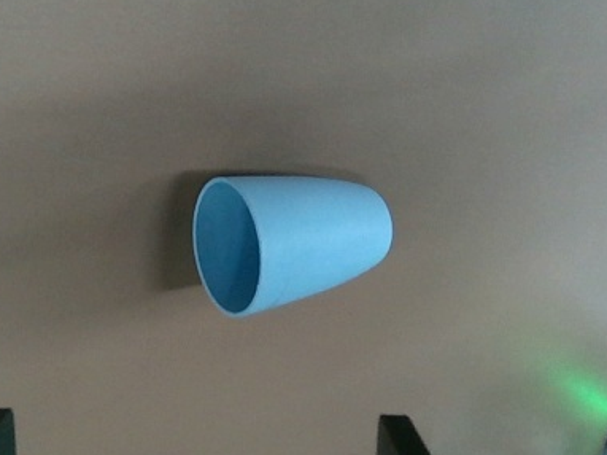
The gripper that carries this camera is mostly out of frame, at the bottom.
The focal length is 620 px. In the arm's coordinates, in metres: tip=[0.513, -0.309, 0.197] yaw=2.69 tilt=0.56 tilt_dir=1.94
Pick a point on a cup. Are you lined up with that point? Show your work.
Cup: at (291, 245)
Spot straight below the gripper: (58, 185)
Gap right in the image ≈ 0.103 m
Gap up in the image ≈ -0.028 m
Image right, in the arm's axes = (cos(yaw), sin(yaw)) = (cos(2.69), sin(2.69)) = (-0.900, 0.436)
Image up, in the arm's axes = (-sin(yaw), cos(yaw)) = (-0.436, -0.900)
Move = gap right · image right + gap up · image up = 0.103 · (-0.900, 0.436) + (-0.028) · (-0.436, -0.900) = (-0.080, 0.070) m
Goal = tip + move = (0.513, -0.309) + (-0.080, 0.070) = (0.433, -0.239) m
Distance to move = √((-0.080)² + 0.070²) = 0.106 m
Lined up (within 0.02 m)? 0.106 ≥ 0.02, so no
